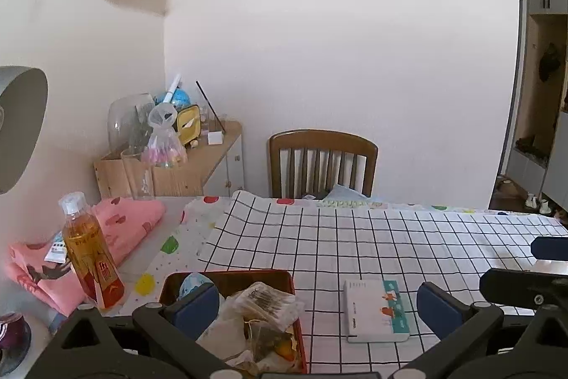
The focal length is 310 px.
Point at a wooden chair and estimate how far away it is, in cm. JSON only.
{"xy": [322, 162], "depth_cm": 134.5}
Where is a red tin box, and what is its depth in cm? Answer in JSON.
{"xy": [299, 334], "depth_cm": 33.9}
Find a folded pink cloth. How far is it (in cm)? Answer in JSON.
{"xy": [113, 237], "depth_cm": 54.9}
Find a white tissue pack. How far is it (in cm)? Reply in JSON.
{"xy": [376, 311], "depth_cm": 42.4}
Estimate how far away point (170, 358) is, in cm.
6.3
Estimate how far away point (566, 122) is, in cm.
197.5
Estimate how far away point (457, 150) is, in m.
1.39
